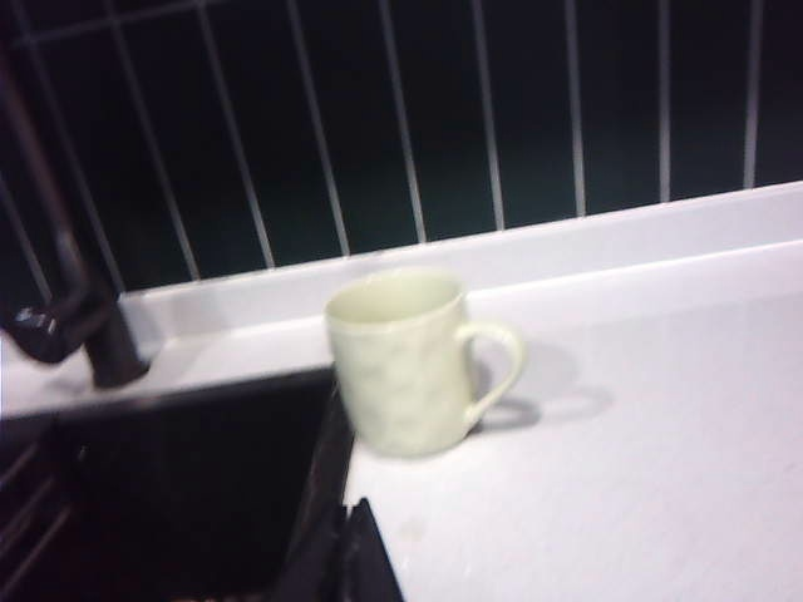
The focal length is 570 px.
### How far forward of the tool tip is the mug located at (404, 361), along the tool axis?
18.9 cm

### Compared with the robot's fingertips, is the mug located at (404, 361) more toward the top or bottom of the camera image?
top

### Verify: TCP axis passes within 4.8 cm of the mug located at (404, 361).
no

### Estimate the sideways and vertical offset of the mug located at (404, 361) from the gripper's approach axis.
0.3 cm right, 11.3 cm down

